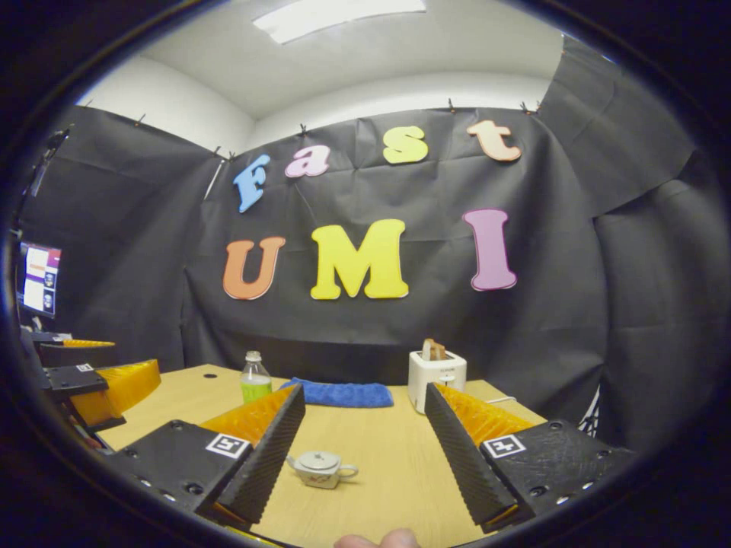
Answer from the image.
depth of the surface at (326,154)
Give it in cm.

112.7cm

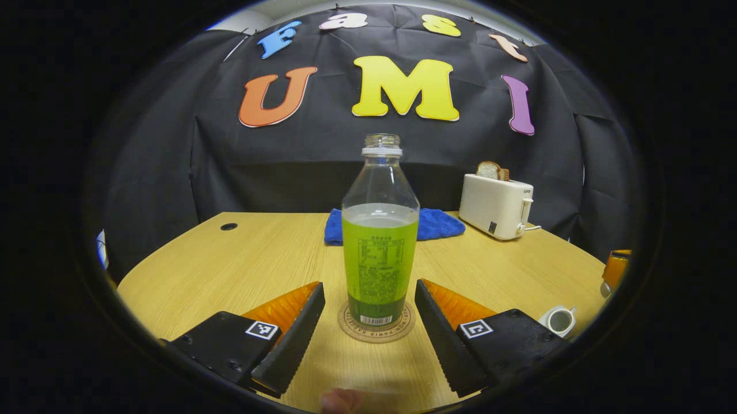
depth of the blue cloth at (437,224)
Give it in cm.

40.6cm

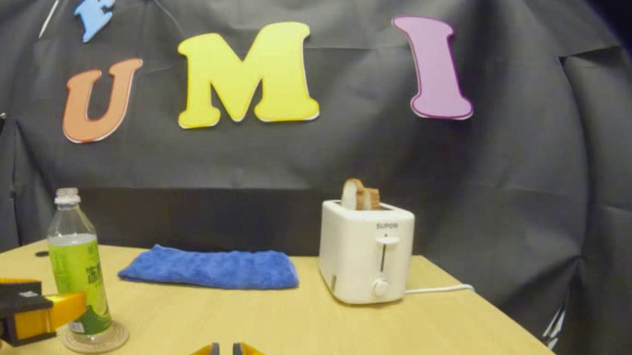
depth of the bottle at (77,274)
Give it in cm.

21.4cm

